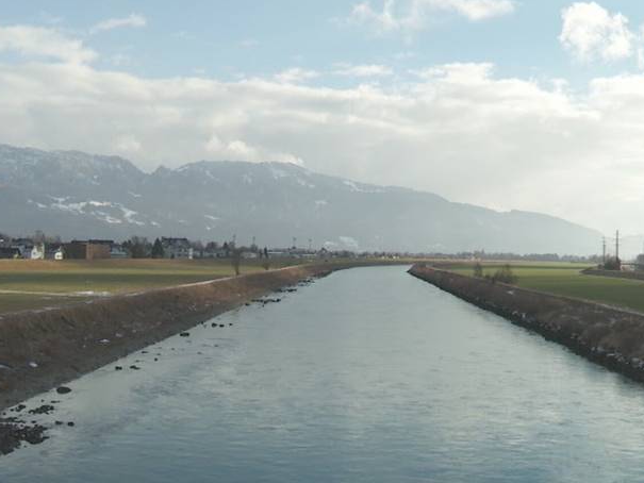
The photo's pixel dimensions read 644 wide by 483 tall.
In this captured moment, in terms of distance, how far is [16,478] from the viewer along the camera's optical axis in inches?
912

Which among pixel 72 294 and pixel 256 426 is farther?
pixel 72 294

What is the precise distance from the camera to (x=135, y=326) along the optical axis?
206 ft

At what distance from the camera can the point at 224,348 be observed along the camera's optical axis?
176 feet

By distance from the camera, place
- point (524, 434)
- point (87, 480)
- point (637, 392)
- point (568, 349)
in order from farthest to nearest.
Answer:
1. point (568, 349)
2. point (637, 392)
3. point (524, 434)
4. point (87, 480)

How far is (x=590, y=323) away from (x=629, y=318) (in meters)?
3.97

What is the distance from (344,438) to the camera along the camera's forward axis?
27.6 metres

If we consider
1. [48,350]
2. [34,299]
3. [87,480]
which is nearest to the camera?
[87,480]

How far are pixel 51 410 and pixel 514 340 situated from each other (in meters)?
38.1

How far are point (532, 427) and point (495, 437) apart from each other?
8.40ft

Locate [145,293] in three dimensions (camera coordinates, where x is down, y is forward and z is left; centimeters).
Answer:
(521, 7873, 1772)

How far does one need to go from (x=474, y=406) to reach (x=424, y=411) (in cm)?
257

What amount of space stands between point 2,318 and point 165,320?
81.6 ft

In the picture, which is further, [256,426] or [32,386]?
[32,386]

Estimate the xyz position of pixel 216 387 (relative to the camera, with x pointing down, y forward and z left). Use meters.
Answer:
(7.16, 37.87, 5.10)

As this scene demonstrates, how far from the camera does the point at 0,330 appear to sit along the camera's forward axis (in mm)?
43965

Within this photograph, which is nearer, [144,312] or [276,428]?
[276,428]

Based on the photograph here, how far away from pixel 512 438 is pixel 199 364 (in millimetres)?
23376

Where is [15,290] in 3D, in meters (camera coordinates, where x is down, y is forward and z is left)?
(5.03, 80.45, 31.05)

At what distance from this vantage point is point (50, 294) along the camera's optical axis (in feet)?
251

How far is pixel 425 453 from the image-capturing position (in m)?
25.5

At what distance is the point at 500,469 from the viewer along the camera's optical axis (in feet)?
77.5

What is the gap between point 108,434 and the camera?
28.8 meters
